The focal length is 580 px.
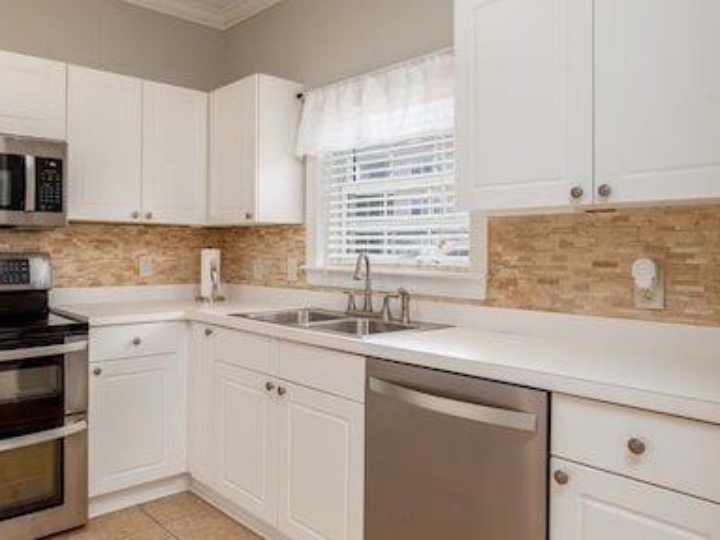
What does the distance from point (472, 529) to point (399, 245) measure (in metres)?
1.30

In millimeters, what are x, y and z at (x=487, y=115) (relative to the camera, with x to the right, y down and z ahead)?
(402, -501, 1905)

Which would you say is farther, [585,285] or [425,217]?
[425,217]

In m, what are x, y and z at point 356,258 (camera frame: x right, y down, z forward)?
(-0.03, -0.06, 2.87)

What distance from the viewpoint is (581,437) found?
149cm

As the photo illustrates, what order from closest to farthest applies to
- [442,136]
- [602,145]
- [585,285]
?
[602,145] → [585,285] → [442,136]

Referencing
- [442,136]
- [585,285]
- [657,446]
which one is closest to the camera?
[657,446]

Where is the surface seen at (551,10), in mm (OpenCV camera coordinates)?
(557, -770, 1753)

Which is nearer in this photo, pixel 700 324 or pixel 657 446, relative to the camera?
pixel 657 446

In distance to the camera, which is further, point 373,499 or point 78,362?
point 78,362

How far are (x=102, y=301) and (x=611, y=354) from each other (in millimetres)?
2445

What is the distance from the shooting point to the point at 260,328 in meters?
2.32

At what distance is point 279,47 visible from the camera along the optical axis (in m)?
3.20

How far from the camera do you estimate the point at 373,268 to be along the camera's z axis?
2713 mm

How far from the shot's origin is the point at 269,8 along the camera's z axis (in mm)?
3258

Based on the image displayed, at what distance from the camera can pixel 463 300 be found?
2372mm

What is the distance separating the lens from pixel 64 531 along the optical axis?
2.36 meters

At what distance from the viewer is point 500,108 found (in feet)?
6.15

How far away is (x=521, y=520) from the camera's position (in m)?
1.58

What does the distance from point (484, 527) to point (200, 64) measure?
9.84 ft

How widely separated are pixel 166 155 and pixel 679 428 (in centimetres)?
257

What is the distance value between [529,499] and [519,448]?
125mm

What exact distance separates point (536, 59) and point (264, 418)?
64.5 inches
